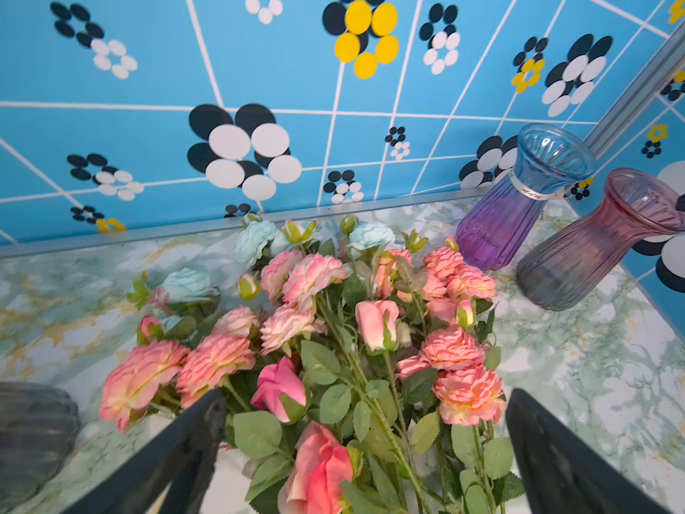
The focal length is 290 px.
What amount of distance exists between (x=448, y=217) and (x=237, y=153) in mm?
405

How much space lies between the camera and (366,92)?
1.383 ft

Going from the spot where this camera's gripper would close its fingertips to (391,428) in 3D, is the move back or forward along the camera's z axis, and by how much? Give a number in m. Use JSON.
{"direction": "forward", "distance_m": 0.220}

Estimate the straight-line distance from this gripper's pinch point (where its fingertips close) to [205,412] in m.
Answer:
0.047

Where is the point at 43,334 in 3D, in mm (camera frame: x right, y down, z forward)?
(-376, 90, 393)

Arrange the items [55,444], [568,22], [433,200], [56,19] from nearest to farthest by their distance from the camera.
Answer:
[56,19], [55,444], [568,22], [433,200]

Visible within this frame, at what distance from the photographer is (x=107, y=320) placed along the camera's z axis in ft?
1.342

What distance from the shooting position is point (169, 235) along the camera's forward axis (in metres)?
0.490

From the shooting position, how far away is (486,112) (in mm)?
498

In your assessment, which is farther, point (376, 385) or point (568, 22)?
point (568, 22)

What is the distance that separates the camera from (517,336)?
45.2cm

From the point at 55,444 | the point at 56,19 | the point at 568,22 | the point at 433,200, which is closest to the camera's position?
the point at 56,19

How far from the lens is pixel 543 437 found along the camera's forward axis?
0.247ft

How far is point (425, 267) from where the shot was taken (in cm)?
45.9

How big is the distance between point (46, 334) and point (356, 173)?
49.3 centimetres

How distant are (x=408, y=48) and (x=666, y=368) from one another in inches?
24.54

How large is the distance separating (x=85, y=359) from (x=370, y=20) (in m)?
0.531

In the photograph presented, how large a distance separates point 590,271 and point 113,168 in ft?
2.295

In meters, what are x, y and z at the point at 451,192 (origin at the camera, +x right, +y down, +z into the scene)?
(0.247, -0.138, 0.631)

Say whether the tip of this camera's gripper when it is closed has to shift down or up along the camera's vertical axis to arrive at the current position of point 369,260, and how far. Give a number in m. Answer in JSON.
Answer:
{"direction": "up", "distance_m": 0.042}

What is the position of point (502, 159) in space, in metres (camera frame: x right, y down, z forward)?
(0.359, -0.204, 0.611)

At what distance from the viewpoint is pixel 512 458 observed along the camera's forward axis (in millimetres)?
302

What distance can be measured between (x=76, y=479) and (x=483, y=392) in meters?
0.427

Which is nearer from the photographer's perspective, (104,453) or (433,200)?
(104,453)

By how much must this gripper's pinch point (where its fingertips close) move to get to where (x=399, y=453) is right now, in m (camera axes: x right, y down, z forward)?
(0.054, 0.145, 0.208)

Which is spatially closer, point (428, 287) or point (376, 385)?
point (376, 385)

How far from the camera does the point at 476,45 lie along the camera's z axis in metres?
0.398
